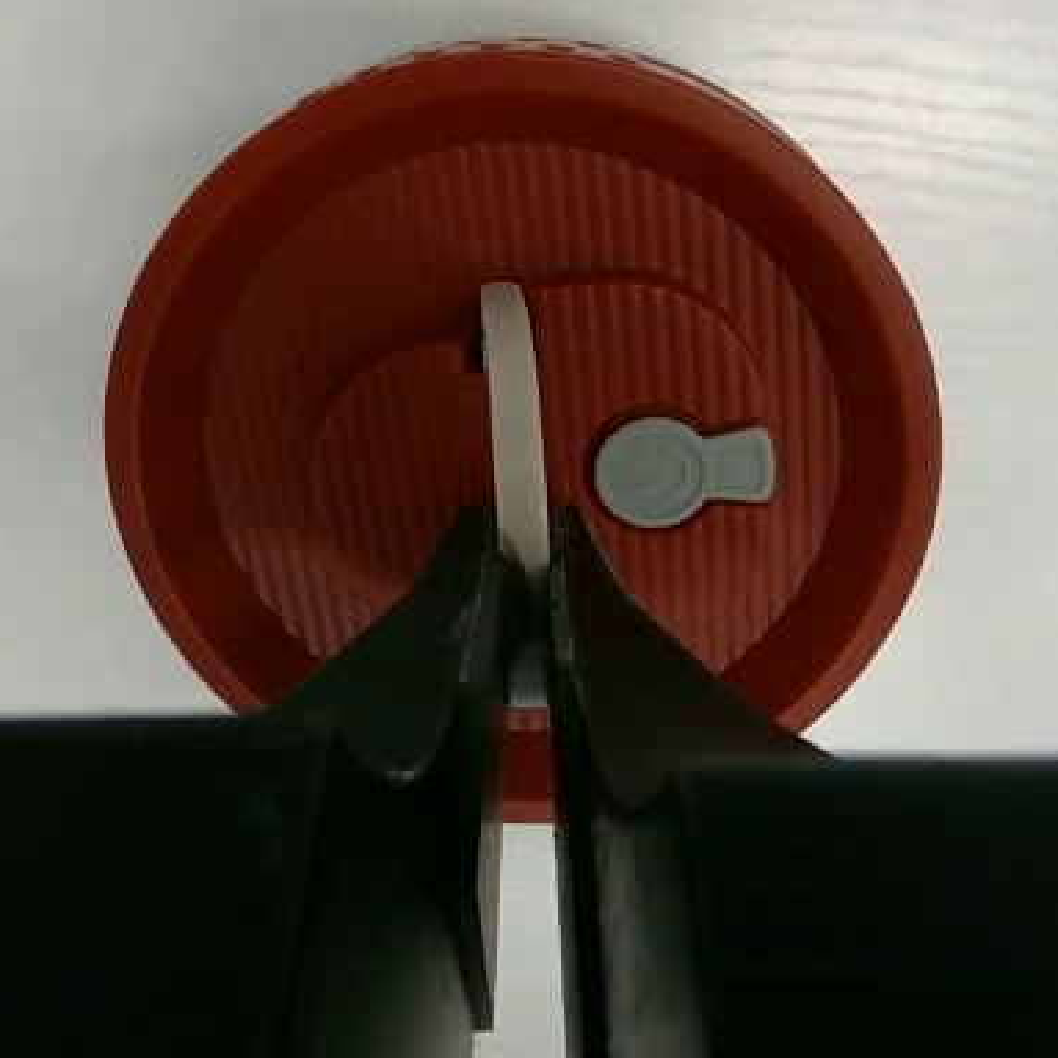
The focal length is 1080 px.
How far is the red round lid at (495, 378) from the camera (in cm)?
14.2
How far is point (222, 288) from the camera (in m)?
0.143
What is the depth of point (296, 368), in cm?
14.6
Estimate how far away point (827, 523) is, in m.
0.148
